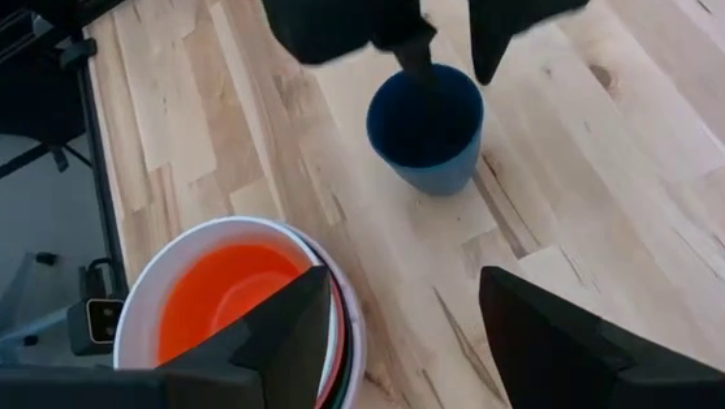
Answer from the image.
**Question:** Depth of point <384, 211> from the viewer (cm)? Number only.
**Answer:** 38.2

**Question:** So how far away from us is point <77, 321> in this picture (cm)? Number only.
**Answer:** 38.0

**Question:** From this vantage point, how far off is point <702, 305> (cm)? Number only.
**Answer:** 29.3

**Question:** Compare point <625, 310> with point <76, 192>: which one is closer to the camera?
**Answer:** point <625, 310>

